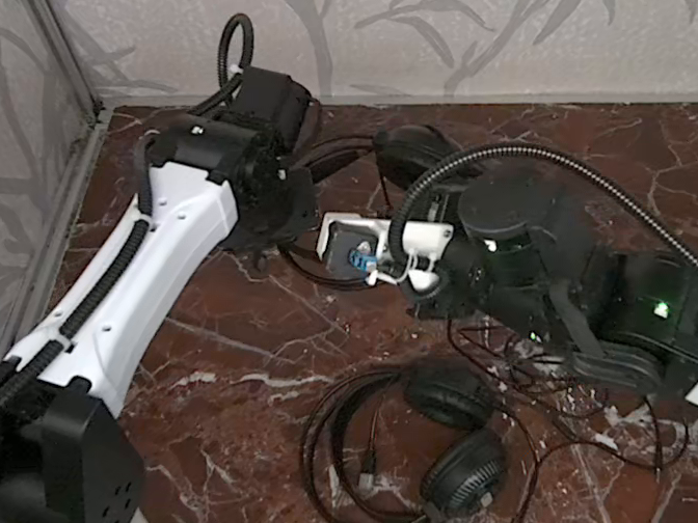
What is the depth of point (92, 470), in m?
0.433
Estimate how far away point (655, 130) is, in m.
1.211
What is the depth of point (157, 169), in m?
0.559
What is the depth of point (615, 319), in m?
0.455
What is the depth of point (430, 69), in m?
1.233
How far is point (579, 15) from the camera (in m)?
1.160
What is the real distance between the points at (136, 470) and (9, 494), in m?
0.072
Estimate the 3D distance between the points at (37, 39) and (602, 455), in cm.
96.8
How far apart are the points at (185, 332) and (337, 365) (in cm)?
20.3
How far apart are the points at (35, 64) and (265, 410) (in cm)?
62.7
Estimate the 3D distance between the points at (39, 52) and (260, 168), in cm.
72.1
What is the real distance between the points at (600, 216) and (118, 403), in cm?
76.6
